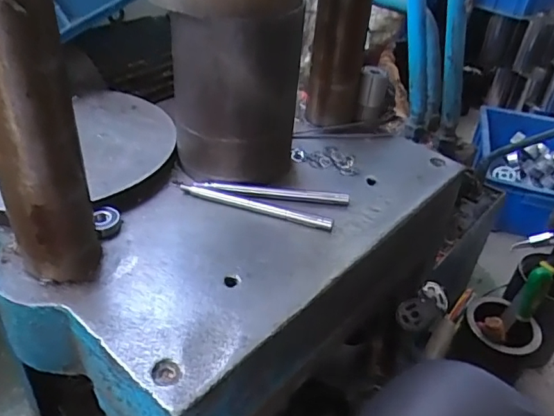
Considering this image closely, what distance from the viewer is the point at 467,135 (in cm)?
171.5

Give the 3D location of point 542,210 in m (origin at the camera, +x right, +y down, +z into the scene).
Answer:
(0.602, 0.005, 1.171)

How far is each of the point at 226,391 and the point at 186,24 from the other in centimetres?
31.1

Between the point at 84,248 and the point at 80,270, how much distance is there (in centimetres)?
1.9

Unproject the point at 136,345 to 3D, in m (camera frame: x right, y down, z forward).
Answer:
(-0.107, 0.104, 0.382)

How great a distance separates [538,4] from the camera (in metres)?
1.601

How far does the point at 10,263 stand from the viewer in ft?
1.438

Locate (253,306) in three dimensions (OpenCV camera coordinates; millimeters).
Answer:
(-20, 82, 421)

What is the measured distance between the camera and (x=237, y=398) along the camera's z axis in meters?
0.399

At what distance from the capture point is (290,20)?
459 mm

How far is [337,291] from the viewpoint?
18.31 inches

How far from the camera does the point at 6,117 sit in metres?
0.332

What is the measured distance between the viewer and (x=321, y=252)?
483 millimetres

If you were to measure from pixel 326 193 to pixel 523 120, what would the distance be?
3.658 ft

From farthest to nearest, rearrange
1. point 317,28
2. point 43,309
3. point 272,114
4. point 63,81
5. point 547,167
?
point 547,167
point 317,28
point 272,114
point 43,309
point 63,81

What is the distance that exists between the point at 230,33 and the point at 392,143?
0.291 meters

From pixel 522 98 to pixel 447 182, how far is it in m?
1.213

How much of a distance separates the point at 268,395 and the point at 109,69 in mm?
574

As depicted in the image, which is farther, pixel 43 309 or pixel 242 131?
pixel 242 131

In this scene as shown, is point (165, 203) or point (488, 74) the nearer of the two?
point (165, 203)

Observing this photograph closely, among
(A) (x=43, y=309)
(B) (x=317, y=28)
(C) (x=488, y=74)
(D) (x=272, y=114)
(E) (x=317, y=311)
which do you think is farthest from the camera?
(C) (x=488, y=74)

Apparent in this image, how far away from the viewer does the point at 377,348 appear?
74.7 centimetres

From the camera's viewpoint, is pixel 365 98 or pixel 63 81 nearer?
pixel 63 81
